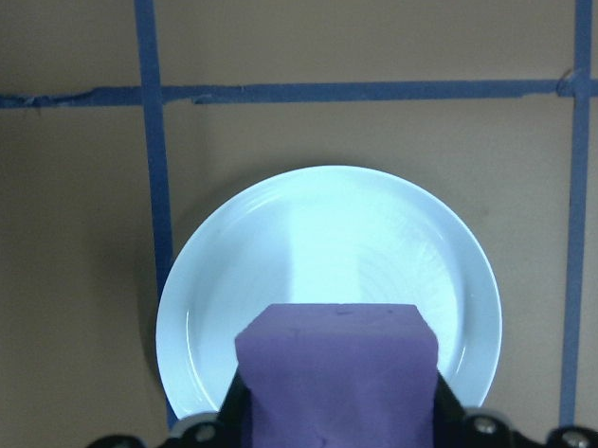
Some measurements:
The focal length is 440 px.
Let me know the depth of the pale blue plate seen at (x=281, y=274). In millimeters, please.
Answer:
242 millimeters
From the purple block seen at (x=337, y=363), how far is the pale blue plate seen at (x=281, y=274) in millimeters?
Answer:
114 millimeters
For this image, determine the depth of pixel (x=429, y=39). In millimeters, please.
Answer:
235 millimeters
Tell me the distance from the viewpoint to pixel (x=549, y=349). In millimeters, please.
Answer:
264 millimeters
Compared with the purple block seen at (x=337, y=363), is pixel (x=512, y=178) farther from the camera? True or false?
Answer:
true
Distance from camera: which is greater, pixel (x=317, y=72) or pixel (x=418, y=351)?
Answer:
pixel (x=317, y=72)
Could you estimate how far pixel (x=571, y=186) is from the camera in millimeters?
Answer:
251 millimeters
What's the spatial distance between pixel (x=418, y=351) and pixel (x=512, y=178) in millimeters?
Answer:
160 millimeters
